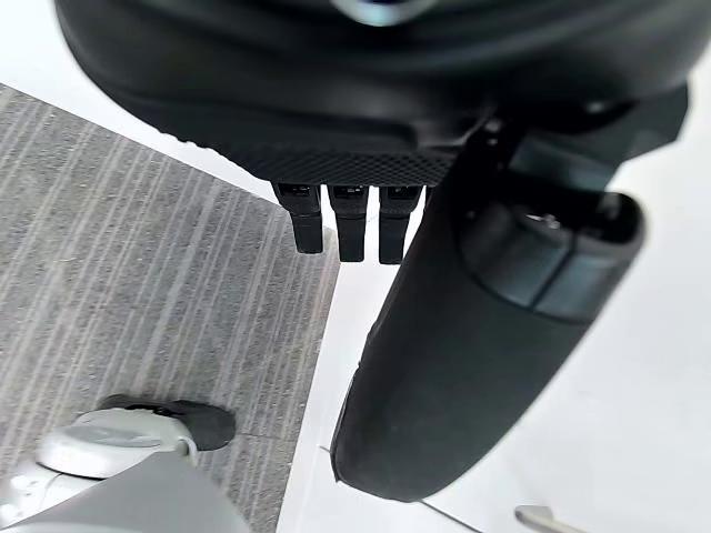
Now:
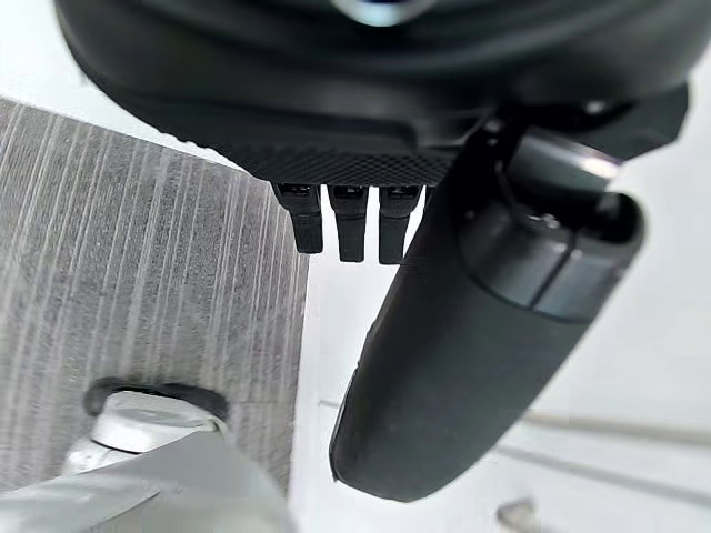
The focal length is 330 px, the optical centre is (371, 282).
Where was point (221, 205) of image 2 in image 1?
[259, 237]
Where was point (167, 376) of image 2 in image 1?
[178, 396]
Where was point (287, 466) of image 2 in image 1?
[278, 509]
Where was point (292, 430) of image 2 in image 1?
[289, 469]
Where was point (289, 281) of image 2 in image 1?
[310, 317]
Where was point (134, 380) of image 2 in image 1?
[147, 395]
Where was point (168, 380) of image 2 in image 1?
[179, 399]
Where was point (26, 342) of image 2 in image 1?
[53, 344]
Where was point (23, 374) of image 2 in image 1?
[44, 376]
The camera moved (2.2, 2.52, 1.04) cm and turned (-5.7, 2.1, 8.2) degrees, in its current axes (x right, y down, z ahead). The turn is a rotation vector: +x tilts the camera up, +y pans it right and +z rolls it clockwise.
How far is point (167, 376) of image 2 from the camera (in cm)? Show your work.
Same point in image 1: (178, 396)
Lens distortion: small
With the camera's turn undone = (178, 396) rotated by (5.7, -2.1, -8.2) degrees = (184, 389)
Shift in x = 184 - 167 = 17 px
Pixels from centre = 184 - 371 = -187 px
Depth = (focal length × move right - pixels from centre × move ahead) / shift = (330 × 2.2 - (-187) × 1.04) / 17 = (726 - (-194.48)) / 17 = 920.48 / 17 = 54.1 cm
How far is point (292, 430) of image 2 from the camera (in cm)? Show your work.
Same point in image 1: (289, 469)
Lens distortion: small
With the camera's turn undone = (289, 469) rotated by (5.7, -2.1, -8.2) degrees = (305, 439)
Shift in x = 305 - 292 = 13 px
Pixels from centre = 305 - 371 = -66 px
Depth = (focal length × move right - pixels from centre × move ahead) / shift = (330 × 2.2 - (-66) × 1.04) / 13 = (726 - (-68.64)) / 13 = 794.64 / 13 = 61.1 cm
